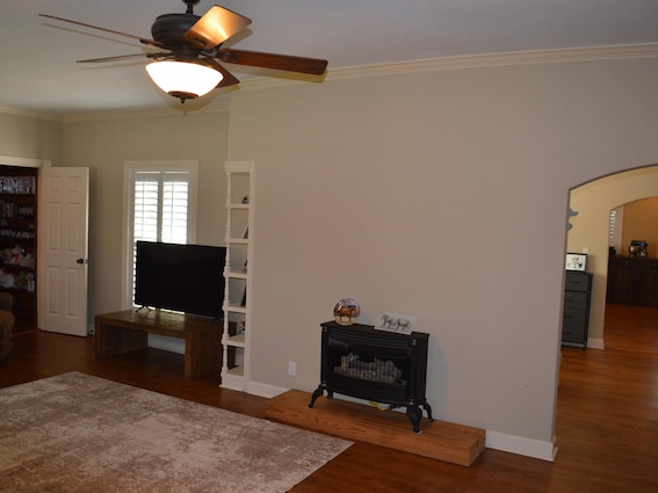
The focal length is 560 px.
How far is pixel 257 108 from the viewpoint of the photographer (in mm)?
5080

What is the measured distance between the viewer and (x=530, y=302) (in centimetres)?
396

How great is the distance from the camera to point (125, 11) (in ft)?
10.8

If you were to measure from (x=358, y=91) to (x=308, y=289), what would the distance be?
171 centimetres

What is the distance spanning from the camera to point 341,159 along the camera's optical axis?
465 centimetres

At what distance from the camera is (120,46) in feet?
13.4

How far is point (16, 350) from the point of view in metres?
6.26

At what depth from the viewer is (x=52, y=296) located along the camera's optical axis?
7244 mm

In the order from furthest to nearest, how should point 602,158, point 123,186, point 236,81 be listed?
point 123,186 > point 602,158 > point 236,81

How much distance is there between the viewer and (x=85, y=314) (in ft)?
23.0

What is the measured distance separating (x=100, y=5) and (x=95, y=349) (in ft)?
13.1

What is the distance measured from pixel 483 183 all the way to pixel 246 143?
2206 millimetres

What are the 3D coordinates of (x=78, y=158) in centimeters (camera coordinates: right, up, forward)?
(-331, 116, 738)

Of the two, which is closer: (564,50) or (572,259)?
(564,50)

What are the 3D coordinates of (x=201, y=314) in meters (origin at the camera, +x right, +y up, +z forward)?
(-1.34, -0.72, 5.87)

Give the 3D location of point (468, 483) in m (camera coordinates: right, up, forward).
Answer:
(0.87, -1.47, 3.50)

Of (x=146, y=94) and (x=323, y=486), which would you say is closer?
(x=323, y=486)

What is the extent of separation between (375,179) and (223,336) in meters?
2.12

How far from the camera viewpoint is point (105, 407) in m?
4.54

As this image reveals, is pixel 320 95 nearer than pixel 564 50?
No

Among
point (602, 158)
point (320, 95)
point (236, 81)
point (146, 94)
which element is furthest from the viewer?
point (146, 94)

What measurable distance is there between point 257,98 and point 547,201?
266cm

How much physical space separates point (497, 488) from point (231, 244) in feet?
10.8
